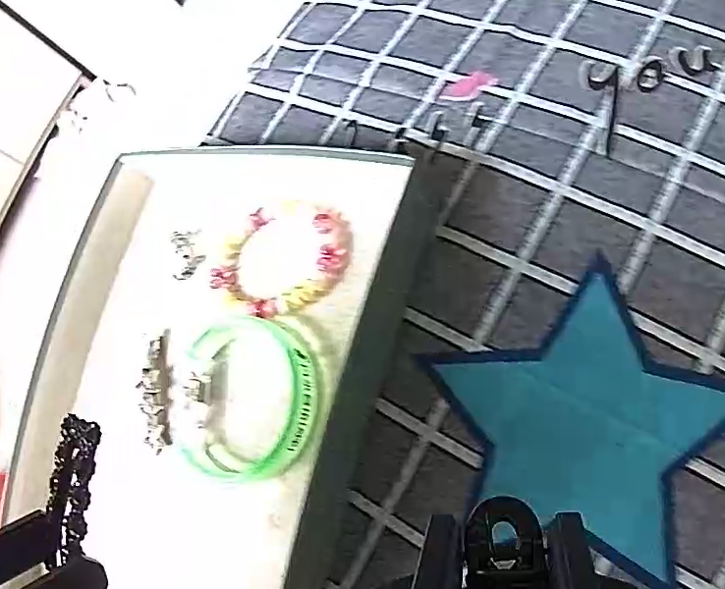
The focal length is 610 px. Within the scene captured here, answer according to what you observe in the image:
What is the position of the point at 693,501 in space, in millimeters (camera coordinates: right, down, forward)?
(119, 74, 186)

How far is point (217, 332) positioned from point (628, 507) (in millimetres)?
208

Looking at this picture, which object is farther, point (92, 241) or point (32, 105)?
point (32, 105)

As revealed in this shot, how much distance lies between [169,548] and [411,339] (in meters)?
0.160

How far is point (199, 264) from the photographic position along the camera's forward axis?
324 mm

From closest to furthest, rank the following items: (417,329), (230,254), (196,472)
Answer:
1. (417,329)
2. (196,472)
3. (230,254)

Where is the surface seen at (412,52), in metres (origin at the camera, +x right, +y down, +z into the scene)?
(0.022, -0.134, 0.316)

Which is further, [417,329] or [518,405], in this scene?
[417,329]

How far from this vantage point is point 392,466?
0.797 ft

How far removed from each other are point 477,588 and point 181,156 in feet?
0.950

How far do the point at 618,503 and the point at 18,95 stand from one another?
1.704m

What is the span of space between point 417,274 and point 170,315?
14.3 centimetres

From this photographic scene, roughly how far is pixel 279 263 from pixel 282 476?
101 mm

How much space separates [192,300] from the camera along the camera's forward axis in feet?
1.039

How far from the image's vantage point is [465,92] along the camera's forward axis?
291 millimetres

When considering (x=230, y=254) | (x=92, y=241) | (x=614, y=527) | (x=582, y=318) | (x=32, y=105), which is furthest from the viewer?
(x=32, y=105)

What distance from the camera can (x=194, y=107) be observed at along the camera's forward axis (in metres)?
1.321

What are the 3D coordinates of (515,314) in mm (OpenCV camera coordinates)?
(62, 8, 241)

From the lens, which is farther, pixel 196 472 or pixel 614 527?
pixel 196 472

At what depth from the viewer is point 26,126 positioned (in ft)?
4.751

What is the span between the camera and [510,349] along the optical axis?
0.237 metres

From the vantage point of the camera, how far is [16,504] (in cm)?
31.1

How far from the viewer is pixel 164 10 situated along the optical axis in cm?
150.2
